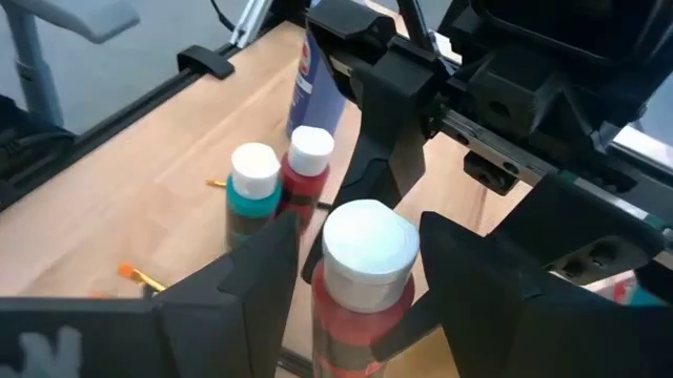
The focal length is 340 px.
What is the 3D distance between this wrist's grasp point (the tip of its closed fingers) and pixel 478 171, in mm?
63

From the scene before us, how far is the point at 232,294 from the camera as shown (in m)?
0.059

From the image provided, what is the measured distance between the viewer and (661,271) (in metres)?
0.114

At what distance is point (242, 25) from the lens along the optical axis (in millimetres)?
420

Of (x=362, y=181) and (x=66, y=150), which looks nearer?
(x=362, y=181)

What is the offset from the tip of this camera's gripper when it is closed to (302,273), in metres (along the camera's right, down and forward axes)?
(-0.022, 0.013, 0.018)

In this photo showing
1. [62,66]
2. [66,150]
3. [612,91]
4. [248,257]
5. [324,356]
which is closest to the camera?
[248,257]

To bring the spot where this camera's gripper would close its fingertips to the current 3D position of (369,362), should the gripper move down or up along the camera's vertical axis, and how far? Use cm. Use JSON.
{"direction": "down", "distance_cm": 3.8}

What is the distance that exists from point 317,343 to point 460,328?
2.10 inches

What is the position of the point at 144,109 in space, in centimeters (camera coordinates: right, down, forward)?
(-18.1, -7.7, 32.5)

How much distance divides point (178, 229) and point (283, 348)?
11.9cm

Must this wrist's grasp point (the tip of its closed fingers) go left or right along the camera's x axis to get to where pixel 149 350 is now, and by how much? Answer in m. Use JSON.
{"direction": "left", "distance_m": 0.029}

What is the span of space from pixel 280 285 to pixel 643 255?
8.8 centimetres

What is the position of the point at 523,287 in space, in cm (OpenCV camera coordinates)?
(3.5, 1.8, 6.2)

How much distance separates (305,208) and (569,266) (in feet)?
0.561

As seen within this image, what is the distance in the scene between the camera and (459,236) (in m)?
0.086

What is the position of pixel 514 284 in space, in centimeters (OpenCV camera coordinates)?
(3.4, 1.8, 6.4)

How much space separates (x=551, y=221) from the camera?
3.60 inches

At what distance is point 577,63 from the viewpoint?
0.095 meters

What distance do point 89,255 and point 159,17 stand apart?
1895 millimetres

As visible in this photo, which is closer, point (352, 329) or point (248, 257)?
point (248, 257)

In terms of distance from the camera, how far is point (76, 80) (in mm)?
1307

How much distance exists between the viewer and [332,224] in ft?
0.321

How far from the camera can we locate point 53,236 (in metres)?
0.236

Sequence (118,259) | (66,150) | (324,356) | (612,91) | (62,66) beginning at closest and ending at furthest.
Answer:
(612,91) → (324,356) → (118,259) → (66,150) → (62,66)

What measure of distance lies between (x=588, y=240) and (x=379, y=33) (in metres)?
0.099

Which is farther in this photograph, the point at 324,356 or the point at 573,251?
the point at 324,356
